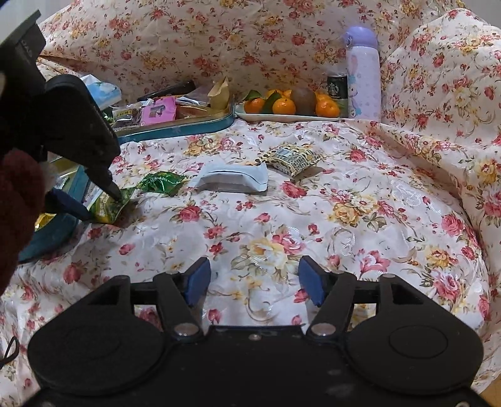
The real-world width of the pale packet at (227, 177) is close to 0.027 m.
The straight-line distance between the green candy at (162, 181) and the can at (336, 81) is 0.362 m.
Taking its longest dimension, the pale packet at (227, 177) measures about 0.077 m.
